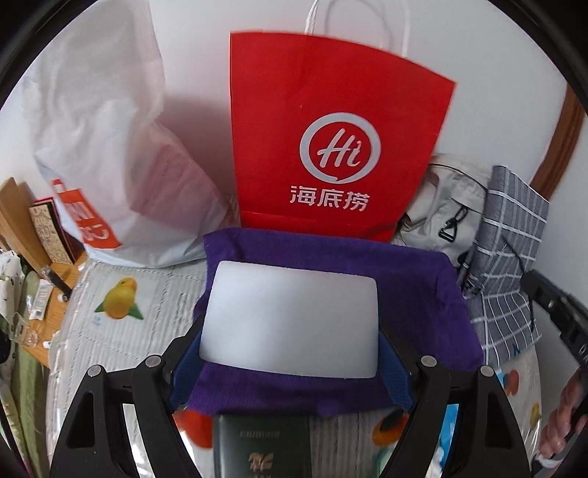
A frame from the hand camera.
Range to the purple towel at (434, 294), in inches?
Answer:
11.3 inches
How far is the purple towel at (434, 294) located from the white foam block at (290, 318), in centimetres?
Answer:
29.3 centimetres
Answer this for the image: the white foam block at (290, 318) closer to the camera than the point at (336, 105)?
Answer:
yep
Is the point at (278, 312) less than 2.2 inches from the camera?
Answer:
nope
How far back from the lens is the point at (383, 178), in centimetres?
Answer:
23.4 centimetres
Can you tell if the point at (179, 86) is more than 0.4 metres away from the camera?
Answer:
nope
